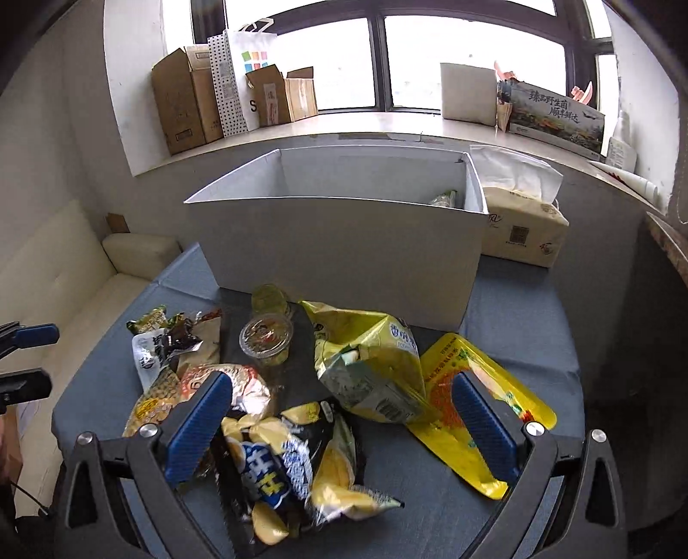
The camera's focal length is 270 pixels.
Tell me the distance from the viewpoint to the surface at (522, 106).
40.6 centimeters
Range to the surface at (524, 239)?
26.6 centimeters
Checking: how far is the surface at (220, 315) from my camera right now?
26.0 centimeters
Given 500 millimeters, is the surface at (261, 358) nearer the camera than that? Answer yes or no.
yes
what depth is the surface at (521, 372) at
18.5 centimeters
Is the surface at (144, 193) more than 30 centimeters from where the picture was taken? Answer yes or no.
yes
